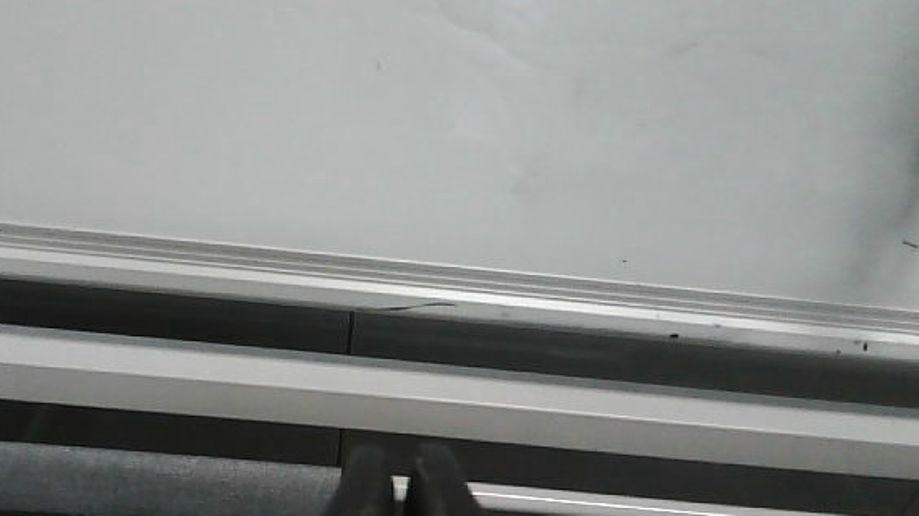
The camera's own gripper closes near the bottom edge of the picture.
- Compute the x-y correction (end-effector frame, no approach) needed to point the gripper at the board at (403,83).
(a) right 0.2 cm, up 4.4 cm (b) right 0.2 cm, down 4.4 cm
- a
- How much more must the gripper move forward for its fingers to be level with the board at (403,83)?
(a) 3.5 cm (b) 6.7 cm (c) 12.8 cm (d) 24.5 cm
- c
